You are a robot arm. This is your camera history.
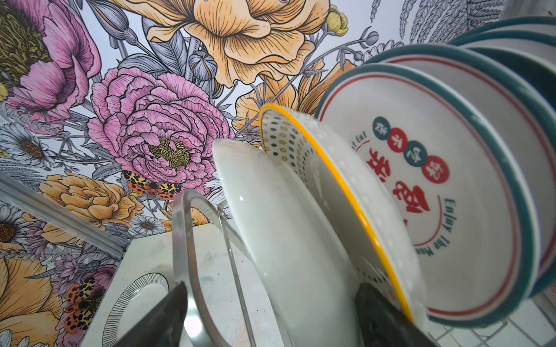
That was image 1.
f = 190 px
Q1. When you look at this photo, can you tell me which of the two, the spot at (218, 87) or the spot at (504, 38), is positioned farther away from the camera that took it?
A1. the spot at (218, 87)

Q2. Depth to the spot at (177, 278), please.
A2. 4.1 in

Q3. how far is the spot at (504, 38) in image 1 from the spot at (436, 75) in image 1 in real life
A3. 3.3 in

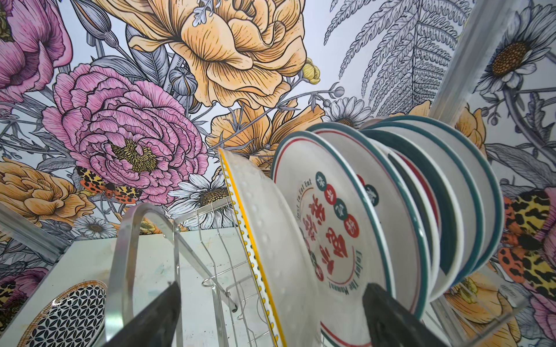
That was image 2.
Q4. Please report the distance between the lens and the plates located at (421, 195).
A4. 5.5 in

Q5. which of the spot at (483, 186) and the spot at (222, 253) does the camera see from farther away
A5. the spot at (222, 253)

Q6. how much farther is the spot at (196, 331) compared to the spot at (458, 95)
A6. 3.5 in

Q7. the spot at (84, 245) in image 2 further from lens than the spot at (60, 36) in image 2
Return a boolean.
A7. true

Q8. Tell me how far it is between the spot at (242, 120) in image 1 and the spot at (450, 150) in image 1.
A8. 15.9 in

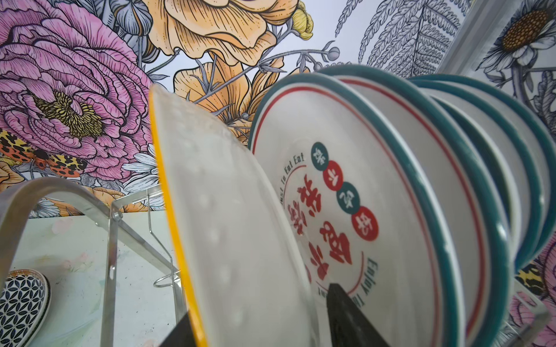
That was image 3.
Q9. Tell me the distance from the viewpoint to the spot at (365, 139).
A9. 3.3 in

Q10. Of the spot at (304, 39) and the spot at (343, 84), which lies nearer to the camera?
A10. the spot at (343, 84)

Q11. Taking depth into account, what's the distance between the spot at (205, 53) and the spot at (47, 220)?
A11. 26.9 in

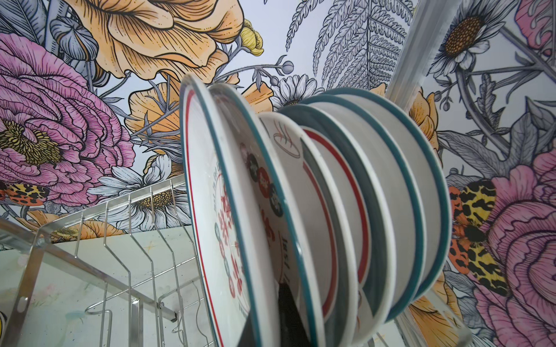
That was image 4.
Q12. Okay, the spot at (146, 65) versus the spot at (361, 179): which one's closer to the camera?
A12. the spot at (361, 179)

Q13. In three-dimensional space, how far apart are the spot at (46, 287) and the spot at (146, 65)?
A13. 22.9 in

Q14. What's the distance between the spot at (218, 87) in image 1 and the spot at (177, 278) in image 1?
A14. 15.1 in

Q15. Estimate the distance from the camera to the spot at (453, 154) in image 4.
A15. 12.6 in

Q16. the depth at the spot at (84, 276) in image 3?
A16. 18.9 in

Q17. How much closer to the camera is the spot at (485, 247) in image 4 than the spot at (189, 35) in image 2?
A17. 1.9 in

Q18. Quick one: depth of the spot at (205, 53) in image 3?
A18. 12.7 in

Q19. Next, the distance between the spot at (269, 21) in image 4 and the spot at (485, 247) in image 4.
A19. 17.9 in

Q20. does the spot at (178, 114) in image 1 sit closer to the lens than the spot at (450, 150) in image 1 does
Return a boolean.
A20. false

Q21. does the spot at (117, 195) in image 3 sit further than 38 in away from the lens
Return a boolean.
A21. false

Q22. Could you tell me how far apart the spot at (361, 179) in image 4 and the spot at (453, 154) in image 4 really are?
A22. 13.1 in

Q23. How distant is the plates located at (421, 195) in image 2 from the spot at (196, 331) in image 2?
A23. 21.8 in

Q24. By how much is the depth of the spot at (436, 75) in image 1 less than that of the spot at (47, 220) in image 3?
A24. 18.3 in

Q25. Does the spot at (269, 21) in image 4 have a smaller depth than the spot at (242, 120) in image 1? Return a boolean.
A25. true

